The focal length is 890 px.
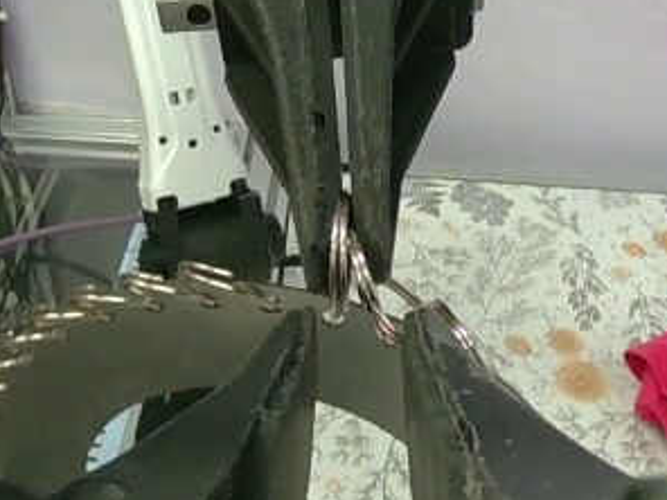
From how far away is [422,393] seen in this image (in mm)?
106

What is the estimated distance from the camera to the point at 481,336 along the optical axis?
690 millimetres

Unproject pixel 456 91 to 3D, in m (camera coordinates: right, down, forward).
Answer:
(0.121, -0.157, 0.862)

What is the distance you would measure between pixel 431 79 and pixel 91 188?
0.675 meters

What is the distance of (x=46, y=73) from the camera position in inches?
34.20

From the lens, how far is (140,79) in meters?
0.525

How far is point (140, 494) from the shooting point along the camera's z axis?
0.075m

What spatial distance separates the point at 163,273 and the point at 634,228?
1.492ft

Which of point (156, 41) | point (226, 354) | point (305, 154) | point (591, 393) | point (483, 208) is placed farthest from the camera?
point (483, 208)

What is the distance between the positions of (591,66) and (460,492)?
32.39 inches

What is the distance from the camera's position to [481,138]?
0.897m

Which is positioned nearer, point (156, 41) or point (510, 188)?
point (156, 41)

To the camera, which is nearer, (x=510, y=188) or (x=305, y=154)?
(x=305, y=154)

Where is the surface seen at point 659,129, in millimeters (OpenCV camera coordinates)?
(331, -122, 878)

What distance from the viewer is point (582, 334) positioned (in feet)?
2.287

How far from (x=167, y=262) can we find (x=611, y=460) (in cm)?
33.1

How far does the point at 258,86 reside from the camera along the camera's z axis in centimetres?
19.8

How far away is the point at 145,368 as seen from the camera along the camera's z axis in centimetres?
18.4

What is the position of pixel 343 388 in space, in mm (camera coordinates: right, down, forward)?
(2, 27, 173)

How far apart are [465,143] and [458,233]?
152mm

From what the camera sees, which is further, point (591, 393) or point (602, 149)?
point (602, 149)

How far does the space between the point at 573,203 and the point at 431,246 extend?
0.156m

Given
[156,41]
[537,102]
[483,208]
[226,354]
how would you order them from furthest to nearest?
[537,102] > [483,208] > [156,41] > [226,354]
